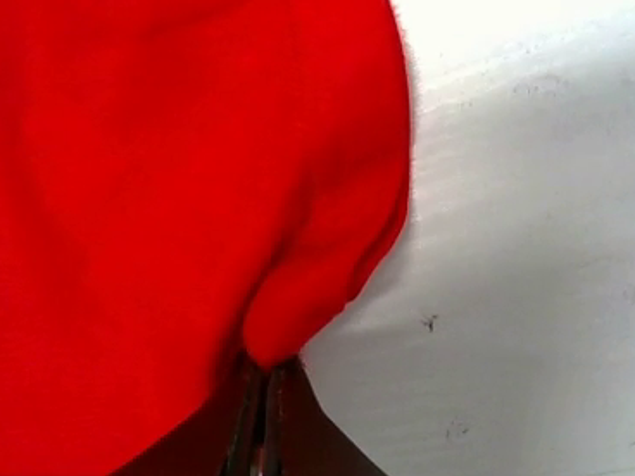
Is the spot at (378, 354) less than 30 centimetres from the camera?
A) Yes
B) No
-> A
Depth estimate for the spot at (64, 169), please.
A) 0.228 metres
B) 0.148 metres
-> B
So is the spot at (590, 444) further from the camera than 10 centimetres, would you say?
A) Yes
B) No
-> A
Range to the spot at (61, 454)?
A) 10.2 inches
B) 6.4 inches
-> B
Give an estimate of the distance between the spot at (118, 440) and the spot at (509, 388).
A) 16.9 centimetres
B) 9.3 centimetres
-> B
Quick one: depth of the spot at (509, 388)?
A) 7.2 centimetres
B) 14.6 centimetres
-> B
